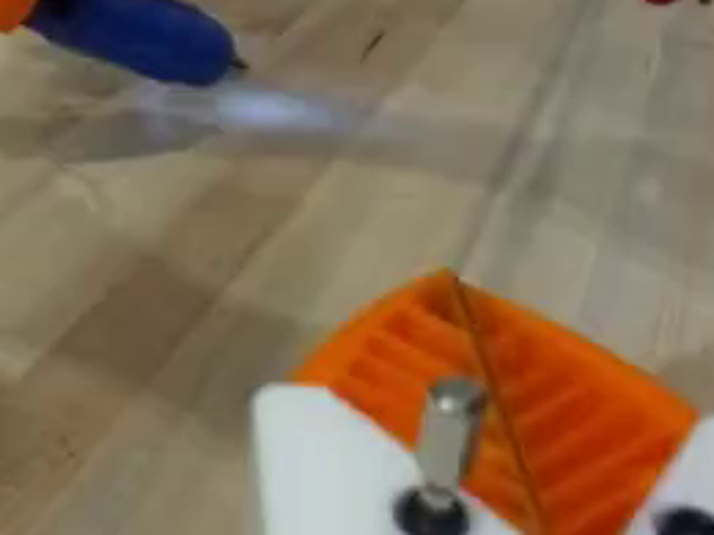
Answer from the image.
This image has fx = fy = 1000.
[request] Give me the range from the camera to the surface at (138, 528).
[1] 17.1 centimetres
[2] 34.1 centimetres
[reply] 2
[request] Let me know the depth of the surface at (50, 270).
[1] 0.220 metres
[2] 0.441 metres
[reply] 2
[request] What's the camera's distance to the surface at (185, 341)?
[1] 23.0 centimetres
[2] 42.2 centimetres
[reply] 2
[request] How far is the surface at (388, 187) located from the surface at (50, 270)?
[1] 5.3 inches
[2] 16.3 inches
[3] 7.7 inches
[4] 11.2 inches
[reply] 3
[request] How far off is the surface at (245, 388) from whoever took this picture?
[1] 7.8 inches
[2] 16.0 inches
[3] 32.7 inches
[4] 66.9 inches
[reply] 2
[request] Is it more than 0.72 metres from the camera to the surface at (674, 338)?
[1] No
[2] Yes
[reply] 1
